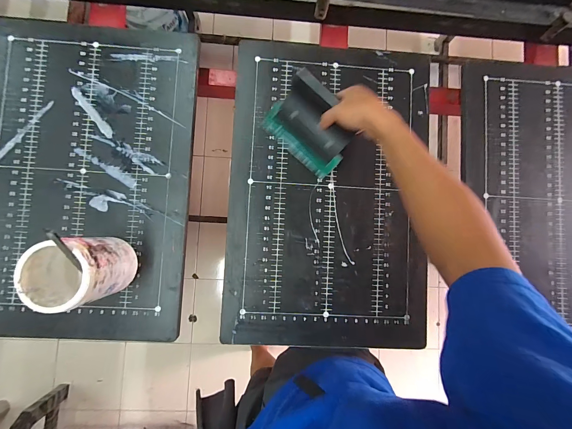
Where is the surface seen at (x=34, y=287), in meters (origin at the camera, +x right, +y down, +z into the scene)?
(-0.370, 0.108, 0.404)

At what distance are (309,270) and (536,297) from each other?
1.102 feet

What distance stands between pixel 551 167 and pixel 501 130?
0.133m

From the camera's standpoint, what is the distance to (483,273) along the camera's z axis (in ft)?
0.952

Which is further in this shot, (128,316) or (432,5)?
(432,5)

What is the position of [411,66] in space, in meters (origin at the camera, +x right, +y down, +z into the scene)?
(0.261, -0.309, 0.572)

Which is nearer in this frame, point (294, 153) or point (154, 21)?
point (294, 153)

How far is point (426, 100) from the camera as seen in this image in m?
0.577

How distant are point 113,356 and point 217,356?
20.57 inches

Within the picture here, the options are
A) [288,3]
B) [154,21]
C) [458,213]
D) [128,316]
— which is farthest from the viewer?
[154,21]

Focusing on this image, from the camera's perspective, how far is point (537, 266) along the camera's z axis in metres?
0.570

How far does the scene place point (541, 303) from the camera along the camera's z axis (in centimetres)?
25.4

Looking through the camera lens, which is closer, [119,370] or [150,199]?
[150,199]

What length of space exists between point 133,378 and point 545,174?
1782 mm

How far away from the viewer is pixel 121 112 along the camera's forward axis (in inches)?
20.96

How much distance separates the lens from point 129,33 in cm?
54.7

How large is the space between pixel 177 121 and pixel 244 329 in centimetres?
42.0

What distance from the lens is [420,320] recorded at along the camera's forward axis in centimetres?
54.1

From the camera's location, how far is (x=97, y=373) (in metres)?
1.373

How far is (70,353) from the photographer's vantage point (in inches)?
53.10

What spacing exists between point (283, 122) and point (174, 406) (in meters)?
1.503

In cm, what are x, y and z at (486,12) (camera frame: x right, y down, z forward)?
(43.9, -44.4, 60.3)

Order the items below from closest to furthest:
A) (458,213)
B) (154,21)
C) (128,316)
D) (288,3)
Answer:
(458,213) < (128,316) < (288,3) < (154,21)
